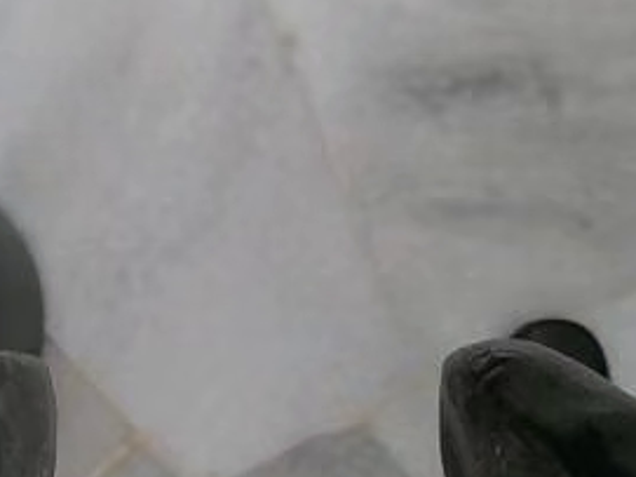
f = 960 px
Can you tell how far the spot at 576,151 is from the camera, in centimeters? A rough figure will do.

about 62 cm

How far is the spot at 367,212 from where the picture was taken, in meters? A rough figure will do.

about 0.63 m

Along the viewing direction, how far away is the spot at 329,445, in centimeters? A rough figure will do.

about 63 cm

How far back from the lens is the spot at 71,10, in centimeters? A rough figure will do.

about 65 cm

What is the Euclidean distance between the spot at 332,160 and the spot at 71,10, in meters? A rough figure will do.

about 0.21 m

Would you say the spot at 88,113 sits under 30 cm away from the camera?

no

